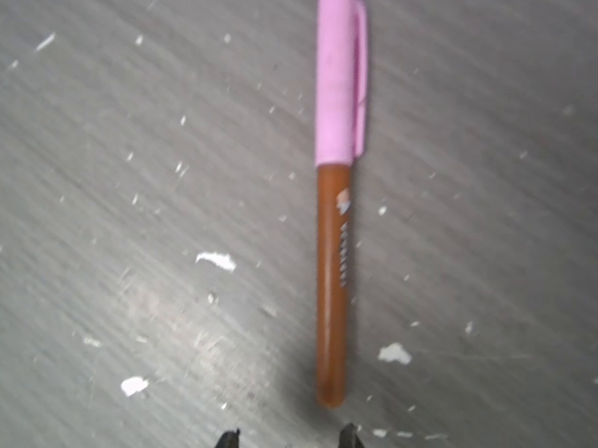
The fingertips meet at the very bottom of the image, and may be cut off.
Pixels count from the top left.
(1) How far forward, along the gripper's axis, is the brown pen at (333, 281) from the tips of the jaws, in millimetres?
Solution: Approximately 35 millimetres.
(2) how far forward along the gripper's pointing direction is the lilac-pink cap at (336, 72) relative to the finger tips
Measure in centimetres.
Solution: Still 6.1 centimetres.
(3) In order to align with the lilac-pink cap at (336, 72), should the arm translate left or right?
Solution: Easy: right.
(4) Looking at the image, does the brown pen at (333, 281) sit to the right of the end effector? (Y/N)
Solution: Y
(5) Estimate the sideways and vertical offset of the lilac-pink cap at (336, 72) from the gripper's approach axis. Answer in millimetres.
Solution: You'd move 17 millimetres to the right and 92 millimetres up.
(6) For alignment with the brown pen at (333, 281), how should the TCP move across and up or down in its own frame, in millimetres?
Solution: Aligning the claw with the brown pen at (333, 281) in the gripper's frame takes 16 millimetres to the right and 32 millimetres up.
